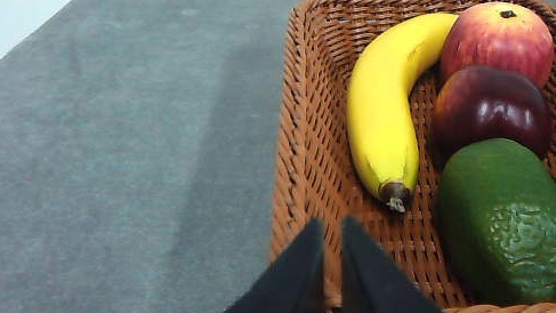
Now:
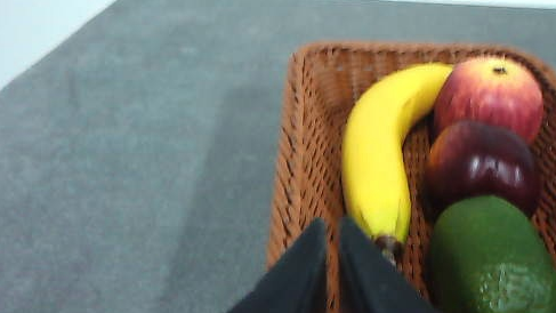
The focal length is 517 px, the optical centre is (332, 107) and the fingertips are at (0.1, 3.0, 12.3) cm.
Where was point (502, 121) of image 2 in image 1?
[512, 65]
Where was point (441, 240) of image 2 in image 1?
[450, 183]
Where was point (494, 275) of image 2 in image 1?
[505, 215]
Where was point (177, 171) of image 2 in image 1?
[182, 131]
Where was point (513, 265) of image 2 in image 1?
[524, 205]
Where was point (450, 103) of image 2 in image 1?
[457, 49]
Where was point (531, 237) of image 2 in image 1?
[543, 176]
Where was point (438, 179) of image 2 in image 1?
[446, 125]
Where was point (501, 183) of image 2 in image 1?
[511, 126]
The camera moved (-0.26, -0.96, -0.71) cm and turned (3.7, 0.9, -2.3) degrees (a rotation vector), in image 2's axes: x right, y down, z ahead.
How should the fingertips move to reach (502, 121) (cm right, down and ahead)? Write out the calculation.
In image 1: (512, 65)
Lens distortion: small
Without the rotation = (512, 65) rotated by (-3.7, -0.9, 2.3) degrees = (503, 106)
Disparity in y = 106 - 121 = -15 px
Pixels from centre = 106 - 107 = -1 px
Depth = (focal length × move down - pixels from centre × move ahead) / disparity = (517 × (-0.96) - (-1) × (-0.71)) / (-15) = (-496.32 - 0.71) / (-15) = -497.03 / (-15) = 33.1 cm
Right of the camera = (x - centre x) × depth / focal length = (502 - 332) × 33.1 / 517 = 10.9 cm
Down from the camera = (y - centre y) × depth / focal length = (121 - 107) × 33.1 / 517 = 0.9 cm
From the fingertips = (right, down, depth) - fingertips = (10.9, 0.9, 33.1) - (0.1, 3.0, 12.3) = (10.8, -2.1, 20.8) cm
Between the fingers? no
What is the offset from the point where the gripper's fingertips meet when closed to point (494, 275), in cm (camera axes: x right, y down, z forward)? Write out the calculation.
In image 1: (505, 215)
Lens distortion: small
Without the rotation = (505, 215) rotated by (-3.7, -0.9, 2.3) degrees = (494, 257)
Disparity in y = 257 - 275 = -18 px
Pixels from centre = 257 - 107 = 150 px
Depth = (focal length × move down - pixels from centre × move ahead) / disparity = (517 × (-0.96) - 150 × (-0.71)) / (-18) = (-496.32 - (-106.5)) / (-18) = -389.82 / (-18) = 21.7 cm
Right of the camera = (x - centre x) × depth / focal length = (494 - 332) × 21.7 / 517 = 6.8 cm
Down from the camera = (y - centre y) × depth / focal length = (275 - 107) × 21.7 / 517 = 7.1 cm
From the fingertips = (right, down, depth) - fingertips = (6.8, 7.1, 21.7) - (0.1, 3.0, 12.3) = (6.7, 4.1, 9.4) cm
Between the fingers? no
